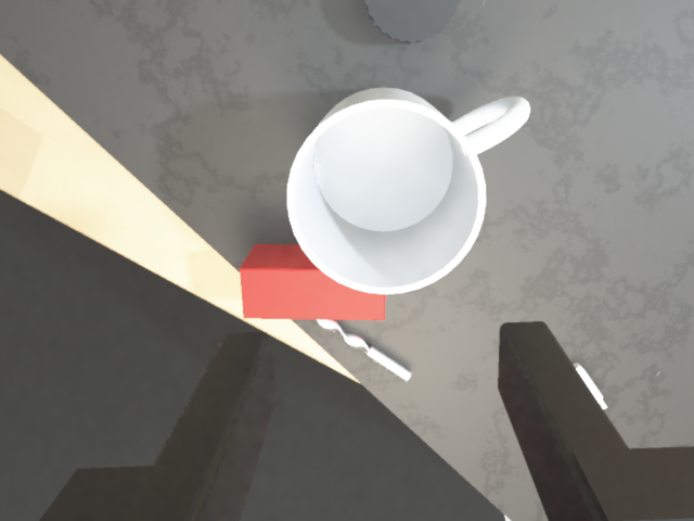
### depth check: pixel <143, 447> vs the mug at <394, 188>, which is farther
pixel <143, 447>

### Work out how far the block at <299, 289> is from the camera's viewpoint.
about 12.9 inches

### From the camera, how far is pixel <77, 327>?
about 33.2 inches

### What's the depth of pixel <354, 242> in this frame?
about 12.8 inches

### the depth at pixel <497, 102>?
about 11.6 inches

### Distance of pixel <71, 436> from the lens?
about 26.8 inches

